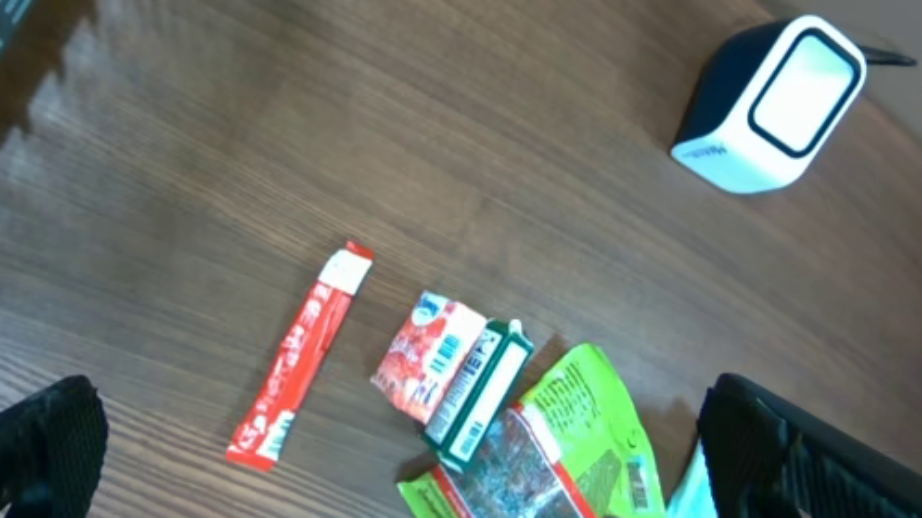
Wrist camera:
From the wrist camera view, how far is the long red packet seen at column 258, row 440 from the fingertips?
0.316 metres
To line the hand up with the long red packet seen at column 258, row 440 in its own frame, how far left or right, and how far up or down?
0.091 metres to the left, then 0.230 metres down
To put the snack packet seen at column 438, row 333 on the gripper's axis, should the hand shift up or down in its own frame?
down
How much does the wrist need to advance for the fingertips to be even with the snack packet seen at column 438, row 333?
0.225 metres
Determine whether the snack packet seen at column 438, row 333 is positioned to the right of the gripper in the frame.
yes
